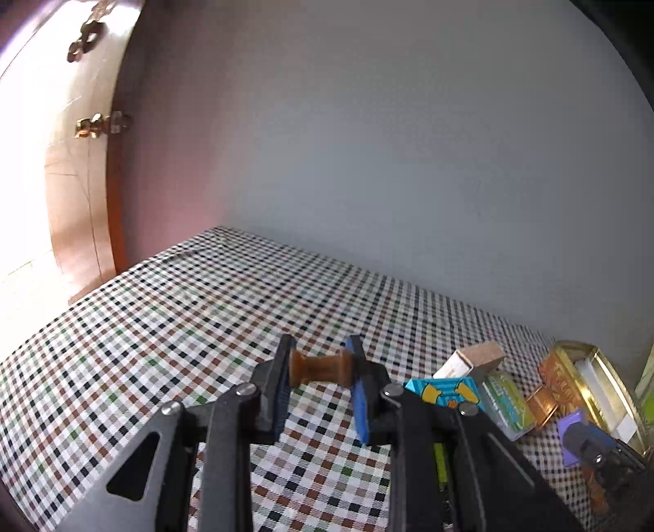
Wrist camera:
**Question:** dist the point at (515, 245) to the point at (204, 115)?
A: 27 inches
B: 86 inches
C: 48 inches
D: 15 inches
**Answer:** A

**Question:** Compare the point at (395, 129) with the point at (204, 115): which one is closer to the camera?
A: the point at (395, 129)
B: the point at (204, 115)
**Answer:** A

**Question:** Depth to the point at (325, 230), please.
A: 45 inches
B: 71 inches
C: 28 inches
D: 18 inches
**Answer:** D

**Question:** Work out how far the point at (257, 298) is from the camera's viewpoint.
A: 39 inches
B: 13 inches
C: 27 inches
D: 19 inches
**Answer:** B

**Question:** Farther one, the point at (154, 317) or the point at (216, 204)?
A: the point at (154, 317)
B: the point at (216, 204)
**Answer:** B

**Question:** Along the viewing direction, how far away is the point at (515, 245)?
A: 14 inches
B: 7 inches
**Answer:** A

